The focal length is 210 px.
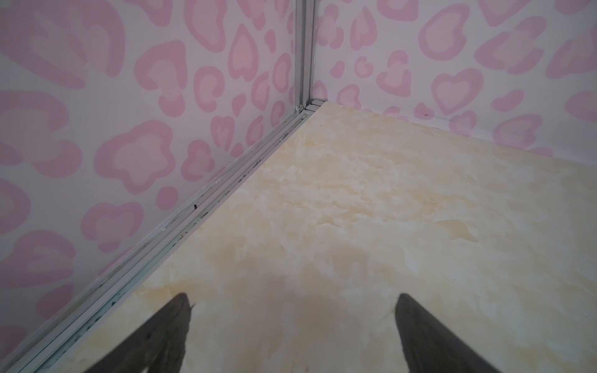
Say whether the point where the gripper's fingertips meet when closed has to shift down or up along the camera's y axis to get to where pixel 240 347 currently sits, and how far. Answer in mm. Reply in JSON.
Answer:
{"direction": "down", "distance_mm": 70}

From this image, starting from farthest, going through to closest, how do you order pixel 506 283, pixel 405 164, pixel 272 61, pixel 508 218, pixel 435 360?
pixel 272 61, pixel 405 164, pixel 508 218, pixel 506 283, pixel 435 360

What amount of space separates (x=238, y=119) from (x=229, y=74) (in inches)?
2.72

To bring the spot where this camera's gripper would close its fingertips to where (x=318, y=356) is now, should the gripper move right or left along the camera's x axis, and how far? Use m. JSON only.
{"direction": "right", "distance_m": 0.022}

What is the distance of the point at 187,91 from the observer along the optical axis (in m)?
0.276

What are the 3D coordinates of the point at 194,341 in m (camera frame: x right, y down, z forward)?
(-0.079, 0.118, 0.171)

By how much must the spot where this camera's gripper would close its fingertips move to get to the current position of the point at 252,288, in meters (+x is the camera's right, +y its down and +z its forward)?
(-0.037, 0.040, 0.106)

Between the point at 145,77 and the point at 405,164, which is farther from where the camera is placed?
the point at 405,164

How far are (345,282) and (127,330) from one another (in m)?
0.195

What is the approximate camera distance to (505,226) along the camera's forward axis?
0.244 metres

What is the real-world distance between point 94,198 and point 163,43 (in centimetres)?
17.7

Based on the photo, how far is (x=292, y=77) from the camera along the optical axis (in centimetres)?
46.9

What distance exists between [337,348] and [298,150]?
10.02 inches

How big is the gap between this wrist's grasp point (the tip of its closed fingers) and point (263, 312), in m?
0.109

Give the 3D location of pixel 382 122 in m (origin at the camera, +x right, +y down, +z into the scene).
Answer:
(0.179, -0.118, 0.411)

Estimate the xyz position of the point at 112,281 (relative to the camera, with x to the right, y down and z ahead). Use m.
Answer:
(-0.203, 0.100, 0.237)

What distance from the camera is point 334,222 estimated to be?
25.0 cm

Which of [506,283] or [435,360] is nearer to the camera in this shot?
[435,360]

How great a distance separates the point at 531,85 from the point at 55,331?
66.7cm

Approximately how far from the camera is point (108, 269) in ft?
0.839

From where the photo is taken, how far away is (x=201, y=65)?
0.281m

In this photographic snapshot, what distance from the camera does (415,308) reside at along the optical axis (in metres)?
0.080

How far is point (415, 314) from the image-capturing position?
0.080 metres

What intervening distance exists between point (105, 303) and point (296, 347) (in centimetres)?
20.2

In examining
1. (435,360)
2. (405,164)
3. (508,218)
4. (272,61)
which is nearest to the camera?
(435,360)

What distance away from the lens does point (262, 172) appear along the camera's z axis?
311mm

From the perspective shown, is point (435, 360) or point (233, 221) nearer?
point (435, 360)
